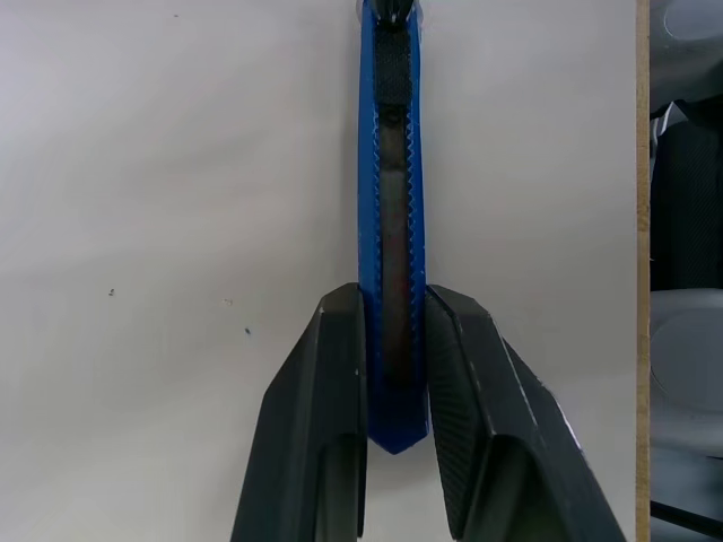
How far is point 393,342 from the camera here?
9.1cm

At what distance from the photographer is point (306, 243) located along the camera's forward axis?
0.339ft

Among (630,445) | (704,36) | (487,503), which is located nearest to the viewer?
(487,503)

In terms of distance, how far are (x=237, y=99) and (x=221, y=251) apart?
3.9 centimetres

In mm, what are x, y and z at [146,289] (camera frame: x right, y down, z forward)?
(-50, 4, 103)

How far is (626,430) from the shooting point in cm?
9.6

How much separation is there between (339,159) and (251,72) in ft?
0.109

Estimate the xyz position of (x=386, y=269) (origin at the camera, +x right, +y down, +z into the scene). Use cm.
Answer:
(0.6, -0.1, 9.4)

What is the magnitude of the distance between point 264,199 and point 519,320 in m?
0.065

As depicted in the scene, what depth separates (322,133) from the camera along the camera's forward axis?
10.9cm

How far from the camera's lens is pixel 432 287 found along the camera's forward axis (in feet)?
0.307

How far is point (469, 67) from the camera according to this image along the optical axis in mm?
110

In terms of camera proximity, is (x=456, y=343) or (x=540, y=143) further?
(x=540, y=143)

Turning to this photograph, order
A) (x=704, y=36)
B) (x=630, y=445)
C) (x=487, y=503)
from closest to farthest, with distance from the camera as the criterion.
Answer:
(x=487, y=503)
(x=630, y=445)
(x=704, y=36)

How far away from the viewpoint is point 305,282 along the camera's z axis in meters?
0.101

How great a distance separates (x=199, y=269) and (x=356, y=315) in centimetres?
4.6

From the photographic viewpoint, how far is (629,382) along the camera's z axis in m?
0.097

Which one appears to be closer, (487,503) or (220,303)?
(487,503)

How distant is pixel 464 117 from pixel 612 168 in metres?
0.038

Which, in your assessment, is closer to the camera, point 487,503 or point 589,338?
point 487,503

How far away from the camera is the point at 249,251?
10.4 cm

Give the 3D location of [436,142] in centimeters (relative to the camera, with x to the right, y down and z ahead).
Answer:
(1.8, -3.1, 10.6)

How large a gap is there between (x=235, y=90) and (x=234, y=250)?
0.136 ft
